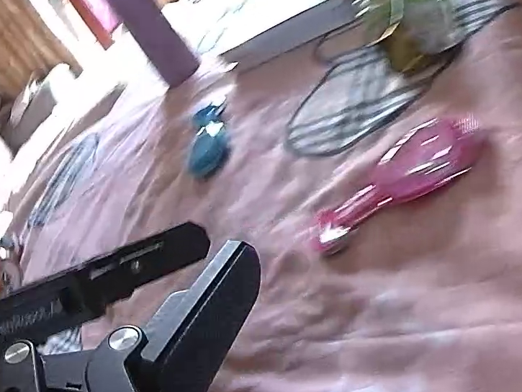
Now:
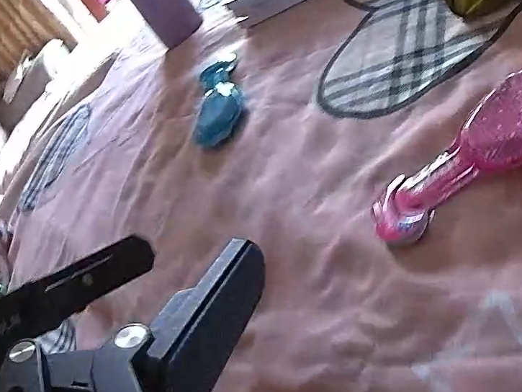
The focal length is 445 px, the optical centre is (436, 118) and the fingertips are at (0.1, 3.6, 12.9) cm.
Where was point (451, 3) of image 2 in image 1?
[392, 62]
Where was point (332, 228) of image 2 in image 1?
[283, 242]
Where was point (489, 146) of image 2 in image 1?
[394, 182]
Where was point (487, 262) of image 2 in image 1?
[385, 269]
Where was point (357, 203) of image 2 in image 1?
[302, 224]
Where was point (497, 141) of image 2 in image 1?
[399, 179]
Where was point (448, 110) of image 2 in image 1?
[376, 153]
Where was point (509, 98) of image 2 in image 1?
[415, 144]
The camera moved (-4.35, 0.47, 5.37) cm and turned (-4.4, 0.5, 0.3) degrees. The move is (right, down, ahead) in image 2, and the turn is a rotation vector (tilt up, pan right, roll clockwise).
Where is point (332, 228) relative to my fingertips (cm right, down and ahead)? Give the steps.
Same point in image 1: (283, 242)
Lens distortion: too large to triangulate
Depth by eye ~ 18.8 cm
Right of the camera ~ -4.6 cm
Down from the camera ~ 4.8 cm
From the fingertips = (right, down, depth) - fingertips = (-4.6, 4.8, 18.8) - (0.1, 3.6, 12.9) = (-4.7, 1.2, 5.9) cm
Would closing now pinch that exact spot? no
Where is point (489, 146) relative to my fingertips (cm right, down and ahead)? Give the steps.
Same point in image 1: (394, 182)
Lens distortion: small
Without the rotation = (394, 182) rotated by (4.4, -0.5, -0.3) degrees = (391, 148)
Disparity in x = 391 - 489 = -98 px
Pixels from centre = 391 - 436 = -45 px
Depth = (focal length * move right - pixels from centre * move ahead) / disparity = (445 * (-4.35) - (-45) * 5.37) / (-98) = (-1935.75 - (-241.65)) / (-98) = -1694.1 / (-98) = 17.3 cm
Right of the camera = (x - centre x) * depth / focal length = (489 - 436) * 17.3 / 445 = 2.1 cm
Down from the camera = (y - centre y) * depth / focal length = (146 - 118) * 17.3 / 445 = 1.1 cm
From the fingertips = (right, down, depth) - fingertips = (2.1, 1.1, 17.3) - (0.1, 3.6, 12.9) = (2.0, -2.5, 4.4) cm
Would closing now pinch that exact spot? no
